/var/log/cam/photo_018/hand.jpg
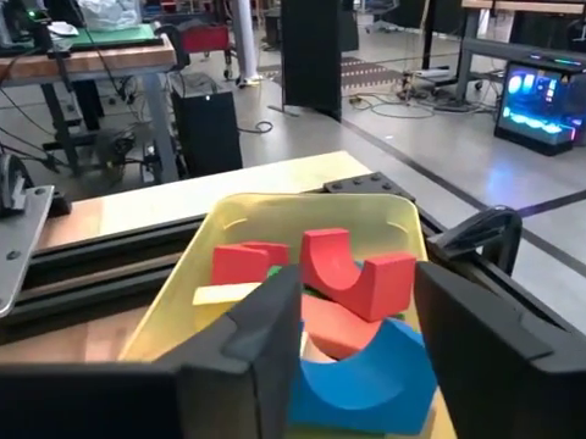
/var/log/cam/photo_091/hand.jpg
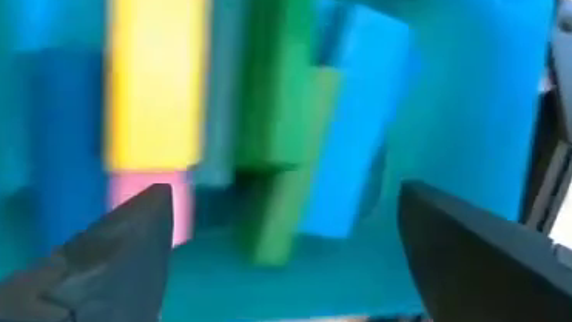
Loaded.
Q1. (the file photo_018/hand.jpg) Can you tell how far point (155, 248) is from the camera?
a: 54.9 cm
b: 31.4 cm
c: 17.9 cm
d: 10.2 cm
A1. b

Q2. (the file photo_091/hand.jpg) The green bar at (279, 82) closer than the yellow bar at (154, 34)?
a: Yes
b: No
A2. b

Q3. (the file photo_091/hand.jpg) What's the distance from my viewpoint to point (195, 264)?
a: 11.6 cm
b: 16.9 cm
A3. b

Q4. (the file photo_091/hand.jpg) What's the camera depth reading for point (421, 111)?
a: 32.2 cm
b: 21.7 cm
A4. b

